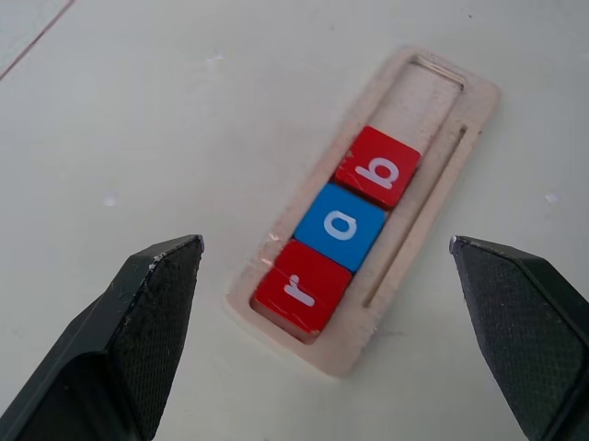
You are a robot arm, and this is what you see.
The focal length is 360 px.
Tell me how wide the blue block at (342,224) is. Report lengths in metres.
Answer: roughly 0.031m
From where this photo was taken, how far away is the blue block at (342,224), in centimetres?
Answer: roughly 15.8cm
